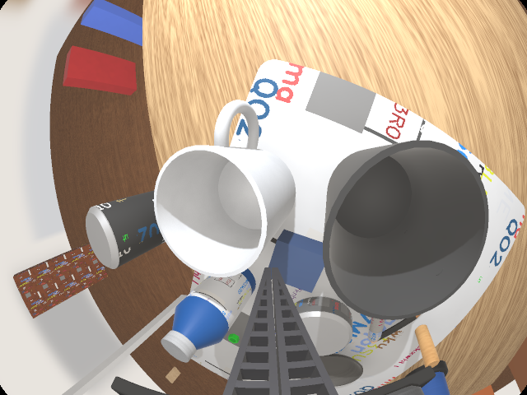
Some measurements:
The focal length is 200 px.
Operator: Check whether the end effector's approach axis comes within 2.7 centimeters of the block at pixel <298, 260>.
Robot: No.
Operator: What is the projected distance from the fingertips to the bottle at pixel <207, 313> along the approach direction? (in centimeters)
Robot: Roughly 1.3 centimeters.
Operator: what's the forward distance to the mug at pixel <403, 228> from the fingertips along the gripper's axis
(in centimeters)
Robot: The mug at pixel <403, 228> is 3.6 centimeters ahead.
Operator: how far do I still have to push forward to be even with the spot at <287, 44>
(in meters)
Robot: 0.103 meters more.
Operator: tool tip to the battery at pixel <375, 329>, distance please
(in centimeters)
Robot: That's about 18.1 centimeters.
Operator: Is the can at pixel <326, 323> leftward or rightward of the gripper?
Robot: I'd say right.
